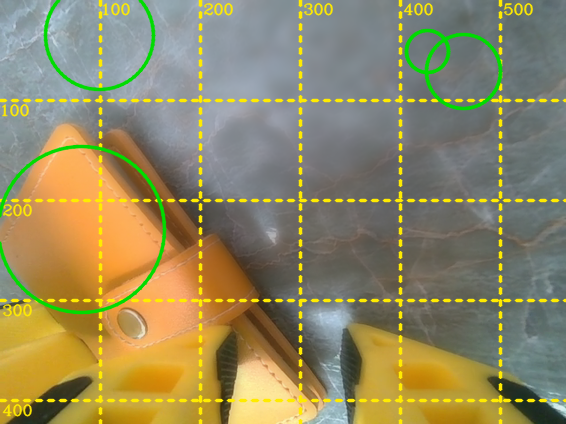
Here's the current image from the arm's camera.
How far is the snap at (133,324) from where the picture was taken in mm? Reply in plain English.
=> The estimated depth of the snap at (133,324) from the camera is 95 millimetres.
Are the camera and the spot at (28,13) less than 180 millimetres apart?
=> yes
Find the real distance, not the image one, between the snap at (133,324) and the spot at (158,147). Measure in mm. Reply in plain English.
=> The straight-line distance between the snap at (133,324) and the spot at (158,147) is 50 millimetres.
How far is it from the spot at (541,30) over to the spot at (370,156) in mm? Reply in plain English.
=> Measured point to point, the spot at (541,30) and the spot at (370,156) are 35 millimetres apart.
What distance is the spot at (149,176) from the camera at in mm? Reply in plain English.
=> The spot at (149,176) lies at roughly 93 millimetres from the camera.
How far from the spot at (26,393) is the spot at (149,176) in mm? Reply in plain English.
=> In the real scene, the spot at (149,176) and the spot at (26,393) are separated by 67 millimetres, point to point.
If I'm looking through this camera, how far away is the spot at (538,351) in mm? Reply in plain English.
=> The estimated depth of the spot at (538,351) from the camera is 76 millimetres.
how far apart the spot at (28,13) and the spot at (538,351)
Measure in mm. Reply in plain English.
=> The distance separating the spot at (28,13) and the spot at (538,351) is roughly 157 millimetres.
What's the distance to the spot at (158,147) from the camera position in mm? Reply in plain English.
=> The spot at (158,147) lies at roughly 97 millimetres from the camera.
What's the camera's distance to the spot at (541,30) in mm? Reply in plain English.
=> The photo places the spot at (541,30) at a depth of 55 millimetres.
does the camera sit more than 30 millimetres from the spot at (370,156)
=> yes
